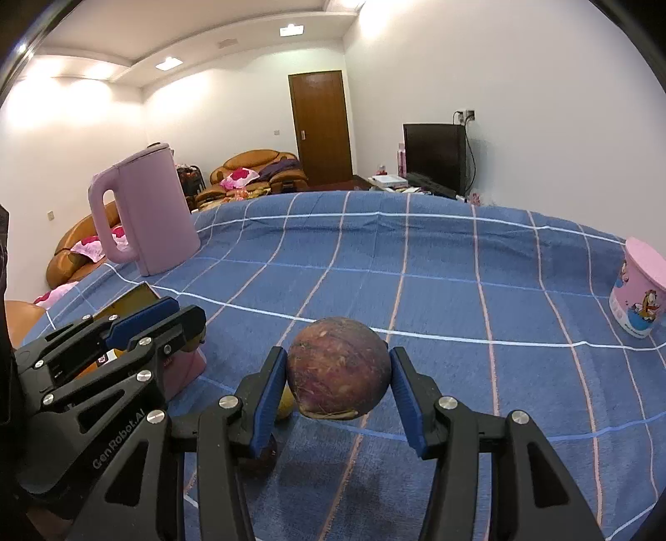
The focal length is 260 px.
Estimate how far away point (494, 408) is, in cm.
13.6
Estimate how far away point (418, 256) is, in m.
0.296
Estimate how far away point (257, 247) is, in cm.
37.6
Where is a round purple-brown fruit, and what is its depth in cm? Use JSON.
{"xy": [338, 373], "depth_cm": 9.5}
